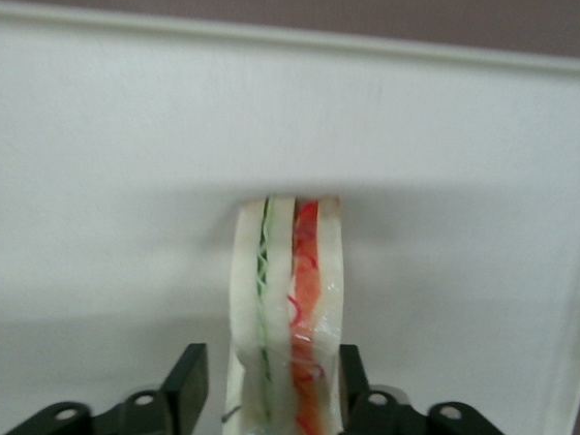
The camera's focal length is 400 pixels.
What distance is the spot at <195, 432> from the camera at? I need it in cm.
22.7 cm or so.

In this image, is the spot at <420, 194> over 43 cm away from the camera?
no

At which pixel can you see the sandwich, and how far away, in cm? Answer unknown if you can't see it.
<271, 371>, 15.7 cm

